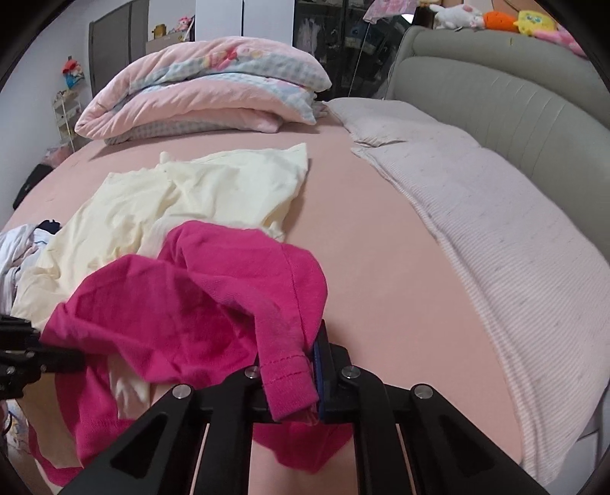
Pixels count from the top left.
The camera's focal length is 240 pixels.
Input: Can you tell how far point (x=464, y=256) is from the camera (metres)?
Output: The camera is 0.259 m from point (x=464, y=256).
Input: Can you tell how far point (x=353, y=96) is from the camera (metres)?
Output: The camera is 1.649 m from point (x=353, y=96).
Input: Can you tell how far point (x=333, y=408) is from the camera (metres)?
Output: The camera is 0.064 m from point (x=333, y=408).
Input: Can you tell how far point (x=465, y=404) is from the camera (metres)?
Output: The camera is 0.148 m from point (x=465, y=404).
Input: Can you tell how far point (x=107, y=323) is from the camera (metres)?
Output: The camera is 0.126 m from point (x=107, y=323).
